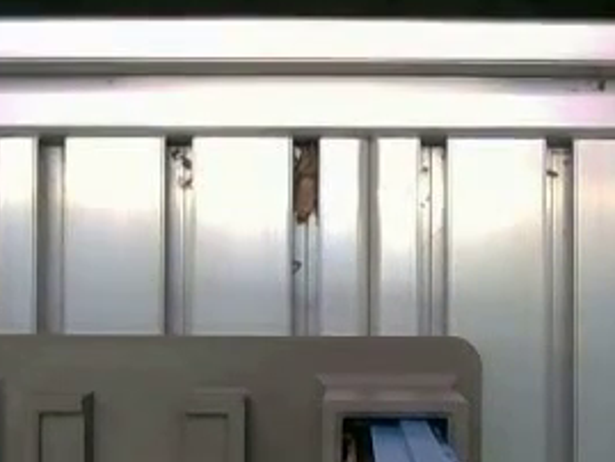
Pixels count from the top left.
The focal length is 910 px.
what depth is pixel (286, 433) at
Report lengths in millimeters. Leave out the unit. 271
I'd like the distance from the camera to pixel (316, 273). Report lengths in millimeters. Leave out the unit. 286
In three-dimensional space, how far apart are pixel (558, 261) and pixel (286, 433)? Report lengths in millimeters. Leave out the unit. 100
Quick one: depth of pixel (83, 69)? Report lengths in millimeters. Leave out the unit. 292
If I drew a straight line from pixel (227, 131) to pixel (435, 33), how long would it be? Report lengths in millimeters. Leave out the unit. 72
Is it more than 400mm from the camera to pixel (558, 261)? No.
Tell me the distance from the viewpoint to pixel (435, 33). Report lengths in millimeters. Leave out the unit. 285
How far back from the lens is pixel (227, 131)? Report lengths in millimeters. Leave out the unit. 288
